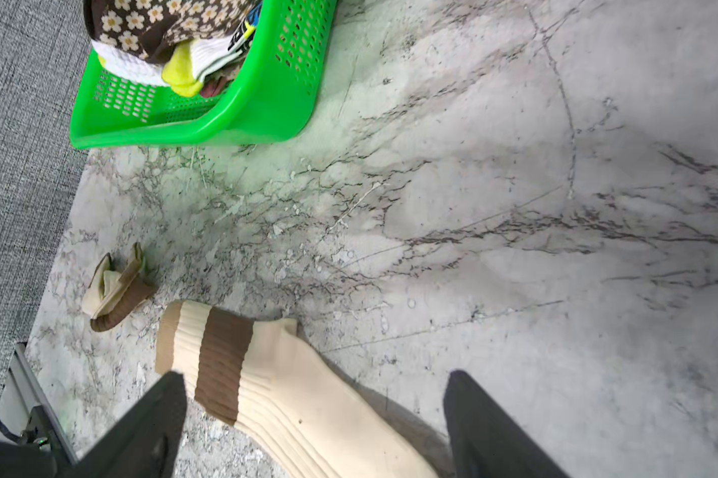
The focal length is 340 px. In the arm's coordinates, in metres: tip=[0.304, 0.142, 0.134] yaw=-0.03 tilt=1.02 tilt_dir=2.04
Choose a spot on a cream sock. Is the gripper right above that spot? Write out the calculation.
Cream sock: pixel (261, 381)
Spot straight below the gripper: (453, 372)
Gap right in the picture ≈ -0.140 m
Gap up in the picture ≈ -0.011 m
Picture right, in the arm's axes = (cos(yaw), sin(yaw)) = (cos(-0.03), sin(-0.03)) = (1.000, -0.030)
Picture up, in the arm's axes = (-sin(yaw), cos(yaw)) = (0.030, 1.000)
Move = gap right × picture right + gap up × picture up = -0.140 × (1.000, -0.030) + (-0.011) × (0.030, 1.000) = (-0.140, -0.007) m
New position = tip + move = (0.304, 0.142) + (-0.140, -0.007) = (0.164, 0.135) m
Distance to move = √((-0.140)² + (-0.007)²) = 0.140 m
Lined up (within 0.02 m)? 0.140 ≥ 0.02, so no
